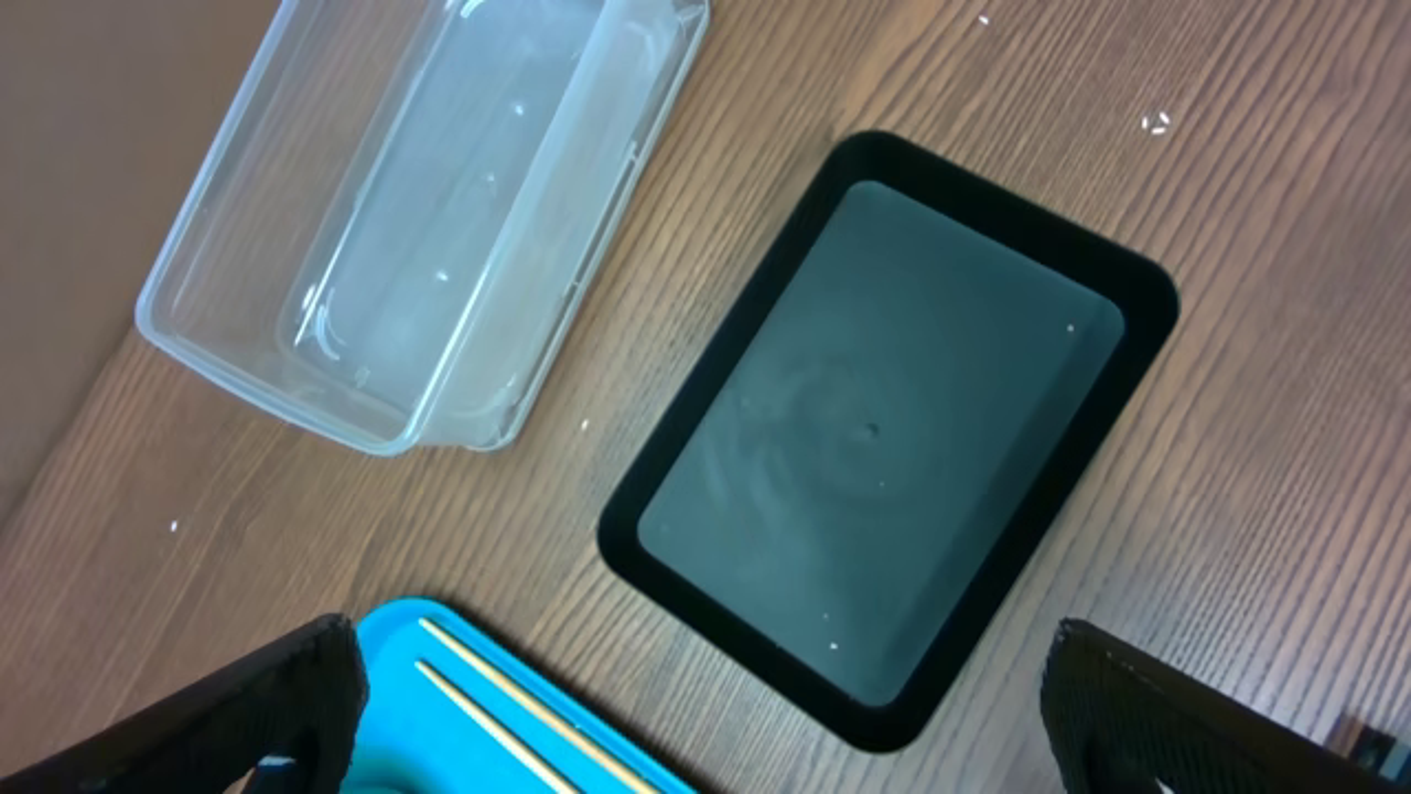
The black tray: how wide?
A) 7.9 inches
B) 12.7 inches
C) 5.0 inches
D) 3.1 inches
A
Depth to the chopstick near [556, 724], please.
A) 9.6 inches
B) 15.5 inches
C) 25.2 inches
B
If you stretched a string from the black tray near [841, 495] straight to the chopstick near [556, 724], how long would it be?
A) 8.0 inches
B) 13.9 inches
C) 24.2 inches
A
